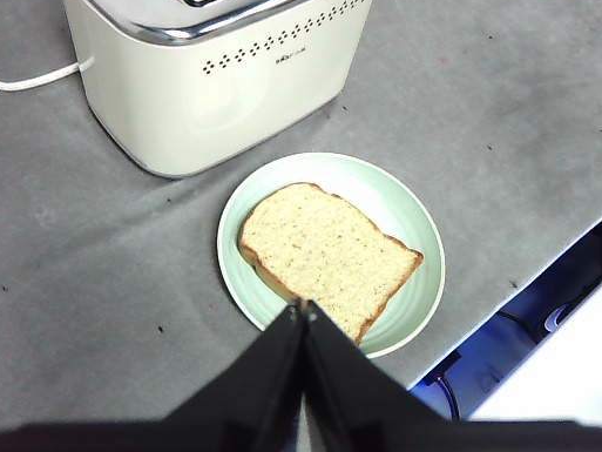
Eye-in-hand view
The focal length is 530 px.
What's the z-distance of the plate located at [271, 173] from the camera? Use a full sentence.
The range from the camera to the plate located at [271, 173] is 49.9cm.
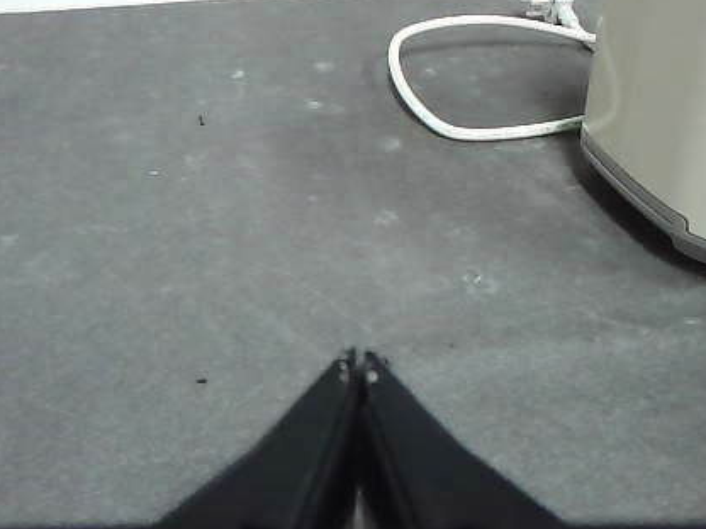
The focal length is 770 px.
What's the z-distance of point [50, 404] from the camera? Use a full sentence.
The range from the camera to point [50, 404] is 30.1cm.
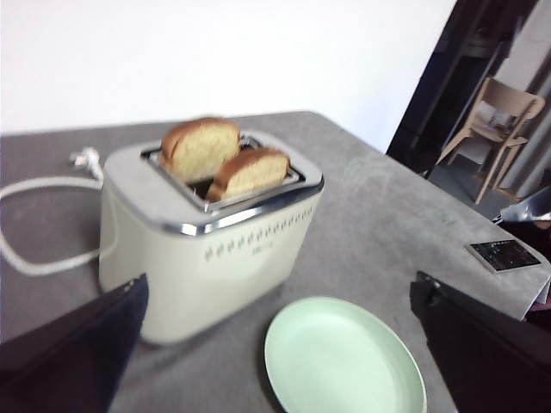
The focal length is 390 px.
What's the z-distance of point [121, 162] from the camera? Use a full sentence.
The range from the camera to point [121, 162] is 40.4cm.
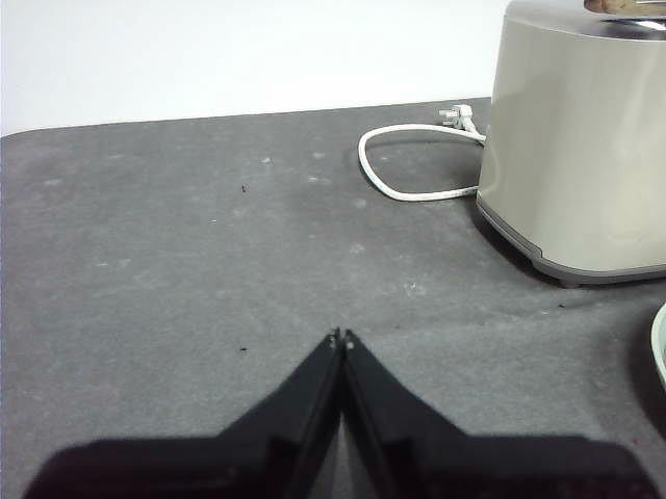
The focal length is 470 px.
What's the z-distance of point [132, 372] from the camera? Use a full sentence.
The range from the camera to point [132, 372] is 28.9cm.
